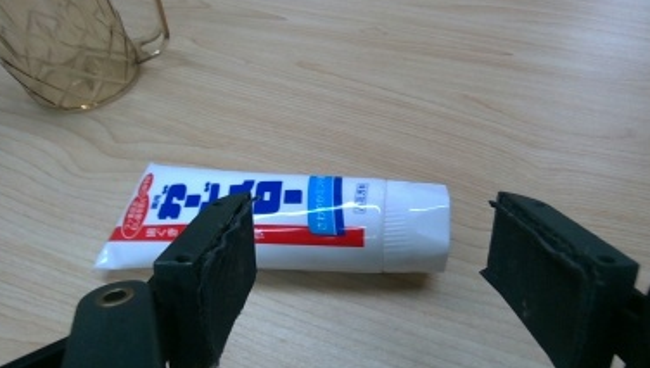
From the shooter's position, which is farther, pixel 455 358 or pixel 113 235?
pixel 113 235

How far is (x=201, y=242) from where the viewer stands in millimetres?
73

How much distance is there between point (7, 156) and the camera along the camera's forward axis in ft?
0.74

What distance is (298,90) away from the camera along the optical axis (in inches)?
9.81

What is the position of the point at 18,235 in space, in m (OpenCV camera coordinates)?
(-0.151, 0.026, 0.189)

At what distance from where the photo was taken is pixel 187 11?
32.4 cm

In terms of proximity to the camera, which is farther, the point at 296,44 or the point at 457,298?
the point at 296,44

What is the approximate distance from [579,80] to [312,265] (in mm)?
220

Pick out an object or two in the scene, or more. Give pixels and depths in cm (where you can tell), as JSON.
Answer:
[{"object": "amber patterned glass mug", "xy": [61, 45]}, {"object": "white toothpaste tube", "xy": [277, 222], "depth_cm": 14.9}]

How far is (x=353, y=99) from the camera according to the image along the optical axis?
241mm

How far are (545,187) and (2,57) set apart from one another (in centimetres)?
30.5

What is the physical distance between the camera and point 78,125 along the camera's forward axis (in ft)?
0.79

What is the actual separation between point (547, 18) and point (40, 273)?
36.9 centimetres

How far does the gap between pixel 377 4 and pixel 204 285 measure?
30.7 centimetres

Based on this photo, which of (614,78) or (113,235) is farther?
(614,78)

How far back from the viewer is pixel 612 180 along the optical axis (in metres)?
0.19

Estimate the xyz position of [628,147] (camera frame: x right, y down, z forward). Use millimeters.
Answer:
(170, -20, 203)

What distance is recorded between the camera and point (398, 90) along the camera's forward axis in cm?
24.4
